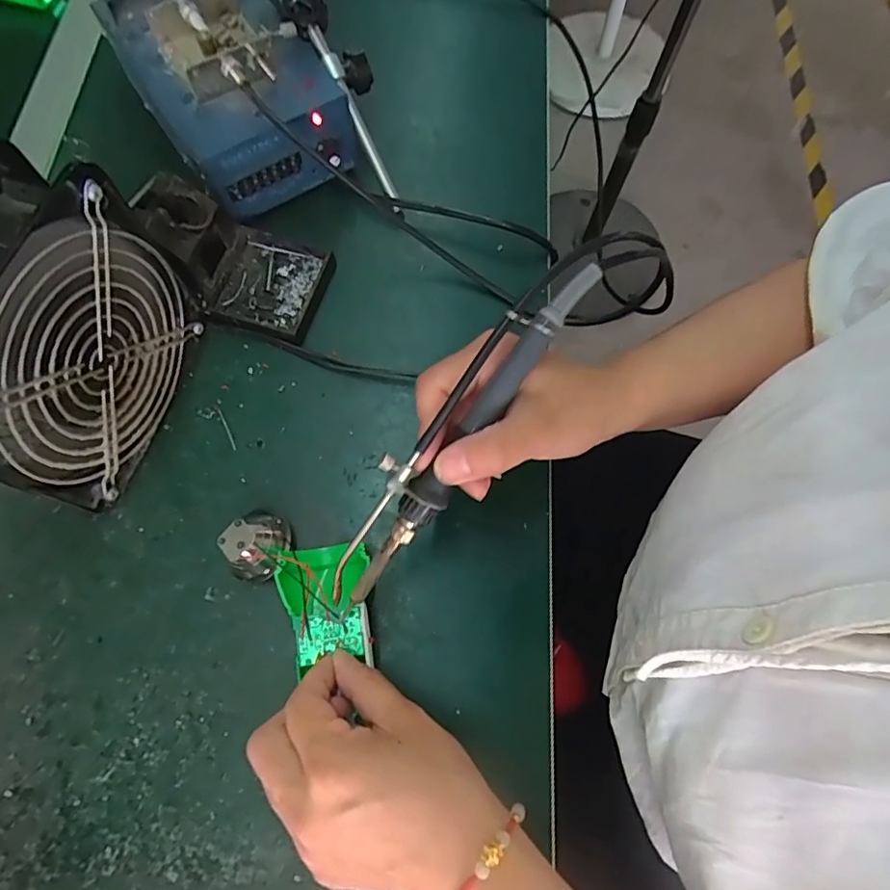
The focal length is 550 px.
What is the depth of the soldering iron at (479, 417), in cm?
26.1
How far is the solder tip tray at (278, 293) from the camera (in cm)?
39.4
